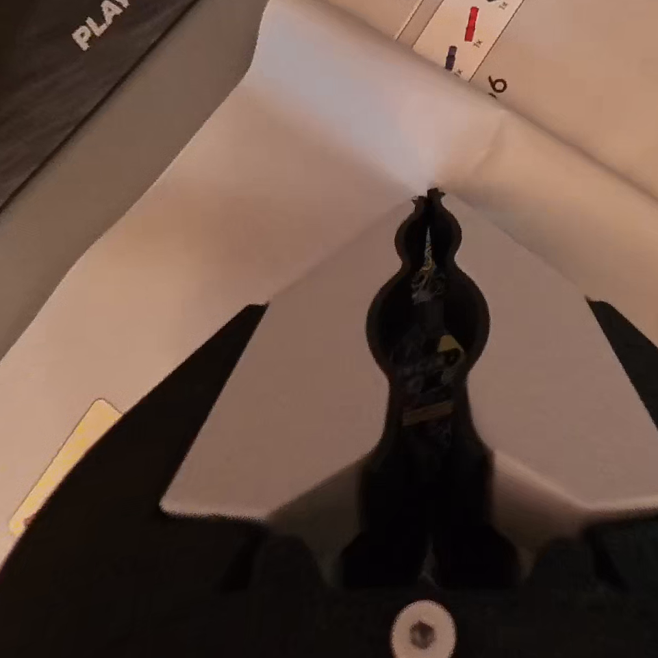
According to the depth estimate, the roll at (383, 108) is 12.9 centimetres from the camera.
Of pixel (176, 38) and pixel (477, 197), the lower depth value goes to pixel (477, 197).
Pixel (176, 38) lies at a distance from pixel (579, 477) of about 17.0 centimetres.
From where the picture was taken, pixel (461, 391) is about 8.0 centimetres away.
